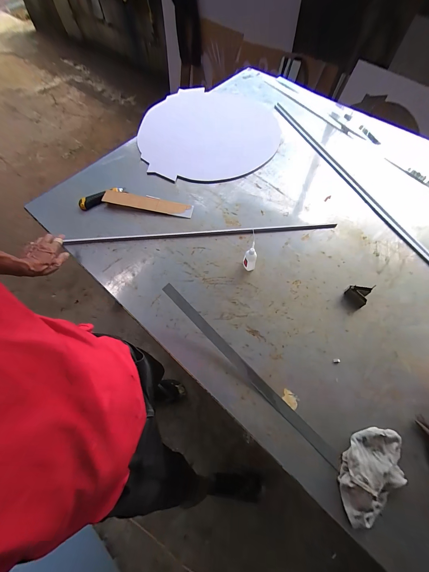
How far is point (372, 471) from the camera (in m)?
0.464
